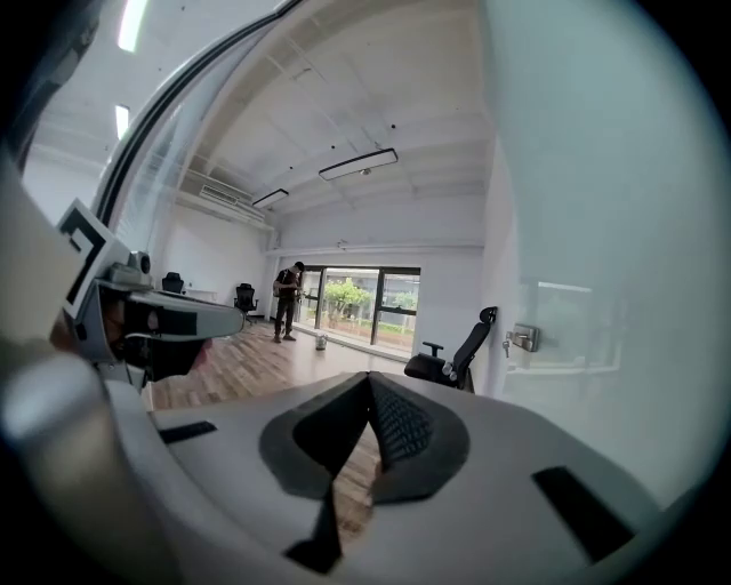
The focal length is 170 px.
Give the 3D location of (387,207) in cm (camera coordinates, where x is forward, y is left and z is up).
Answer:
(328.4, -44.1, 164.1)

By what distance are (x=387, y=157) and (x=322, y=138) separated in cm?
123.2

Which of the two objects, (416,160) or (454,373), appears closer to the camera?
(454,373)

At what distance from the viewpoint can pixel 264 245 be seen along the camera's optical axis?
4844 mm

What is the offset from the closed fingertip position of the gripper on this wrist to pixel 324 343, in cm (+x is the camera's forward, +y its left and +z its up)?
(304.7, 77.4, -99.5)

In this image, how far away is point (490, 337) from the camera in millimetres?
1504

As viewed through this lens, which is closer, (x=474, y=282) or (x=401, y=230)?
(x=474, y=282)

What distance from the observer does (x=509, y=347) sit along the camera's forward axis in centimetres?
50.3

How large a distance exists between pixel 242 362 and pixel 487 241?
3.649 meters

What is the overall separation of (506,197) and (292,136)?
9.884ft

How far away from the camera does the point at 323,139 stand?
7.106ft

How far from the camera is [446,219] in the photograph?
8.830 ft

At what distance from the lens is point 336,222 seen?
3.914m

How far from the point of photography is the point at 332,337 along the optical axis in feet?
12.399

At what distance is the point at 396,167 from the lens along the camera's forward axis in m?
2.545

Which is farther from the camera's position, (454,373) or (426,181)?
(426,181)

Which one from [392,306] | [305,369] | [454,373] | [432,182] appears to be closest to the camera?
[454,373]

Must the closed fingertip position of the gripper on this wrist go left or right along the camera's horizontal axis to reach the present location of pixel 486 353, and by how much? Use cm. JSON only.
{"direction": "right", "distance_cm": 132.0}

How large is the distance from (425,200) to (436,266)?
126.6 centimetres

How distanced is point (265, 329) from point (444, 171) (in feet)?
15.991

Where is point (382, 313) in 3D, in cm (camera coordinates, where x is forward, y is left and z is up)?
(358.8, -33.9, -53.1)

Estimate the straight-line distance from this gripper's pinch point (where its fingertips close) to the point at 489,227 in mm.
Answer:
2436

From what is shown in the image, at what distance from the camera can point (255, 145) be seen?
7.202ft

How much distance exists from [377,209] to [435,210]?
1.196 m

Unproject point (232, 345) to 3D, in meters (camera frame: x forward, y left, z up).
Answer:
(2.355, 2.205, -0.946)

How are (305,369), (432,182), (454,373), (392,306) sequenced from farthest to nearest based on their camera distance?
(392,306), (432,182), (305,369), (454,373)

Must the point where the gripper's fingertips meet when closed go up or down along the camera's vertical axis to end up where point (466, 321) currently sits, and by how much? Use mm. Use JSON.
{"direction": "down", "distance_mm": 474}
